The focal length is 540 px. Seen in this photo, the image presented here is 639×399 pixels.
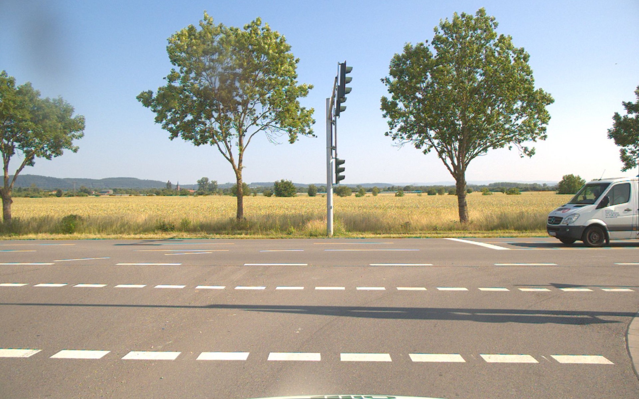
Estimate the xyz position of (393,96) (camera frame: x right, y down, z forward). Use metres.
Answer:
(4.73, -6.56, 37.05)

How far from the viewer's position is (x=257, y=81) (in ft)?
120

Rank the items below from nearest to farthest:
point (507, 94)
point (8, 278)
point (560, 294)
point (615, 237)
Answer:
point (560, 294) → point (8, 278) → point (615, 237) → point (507, 94)

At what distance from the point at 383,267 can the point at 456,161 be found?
2305cm

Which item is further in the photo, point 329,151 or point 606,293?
point 329,151

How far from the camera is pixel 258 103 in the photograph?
33.2 m

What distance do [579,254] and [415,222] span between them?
61.3 ft

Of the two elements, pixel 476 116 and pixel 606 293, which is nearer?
pixel 606 293

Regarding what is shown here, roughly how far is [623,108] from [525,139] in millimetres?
9935

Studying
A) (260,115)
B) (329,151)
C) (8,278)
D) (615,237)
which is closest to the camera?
(8,278)

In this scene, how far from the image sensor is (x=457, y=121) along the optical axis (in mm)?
34124

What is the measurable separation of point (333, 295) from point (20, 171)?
3238 cm

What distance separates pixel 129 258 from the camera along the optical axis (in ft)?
47.0

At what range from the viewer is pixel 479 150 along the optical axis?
33.9 metres

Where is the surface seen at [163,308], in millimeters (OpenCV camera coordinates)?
(-2234, 1483, 7466)

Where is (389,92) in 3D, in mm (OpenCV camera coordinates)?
(4468, -6795, 37050)

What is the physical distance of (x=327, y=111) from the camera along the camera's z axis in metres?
24.9

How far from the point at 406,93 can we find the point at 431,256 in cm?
1974

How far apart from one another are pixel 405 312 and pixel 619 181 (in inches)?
556

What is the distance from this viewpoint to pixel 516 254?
49.5 ft

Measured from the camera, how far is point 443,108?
3285 centimetres

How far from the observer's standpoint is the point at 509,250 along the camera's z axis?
53.3ft

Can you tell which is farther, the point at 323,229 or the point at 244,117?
the point at 244,117
